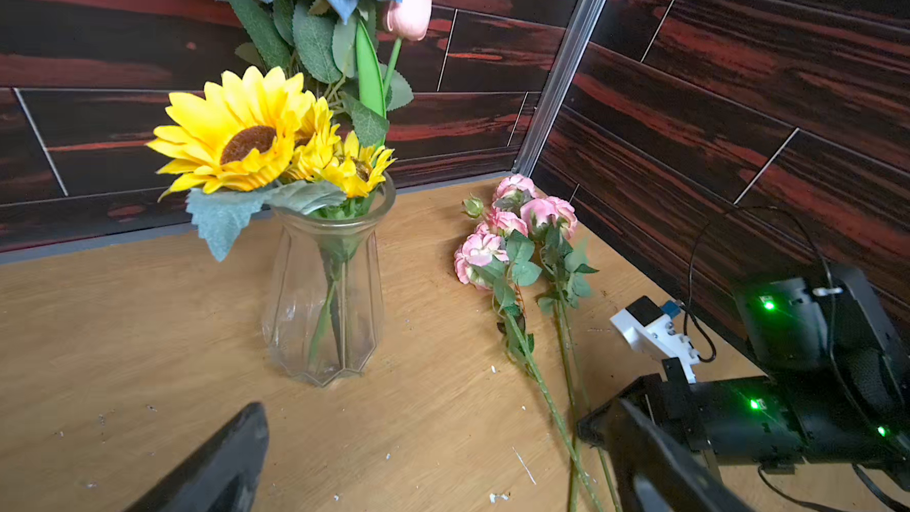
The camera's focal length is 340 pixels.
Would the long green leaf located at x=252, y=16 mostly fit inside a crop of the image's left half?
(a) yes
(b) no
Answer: (a) yes
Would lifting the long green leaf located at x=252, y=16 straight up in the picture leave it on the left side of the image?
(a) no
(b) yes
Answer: (b) yes
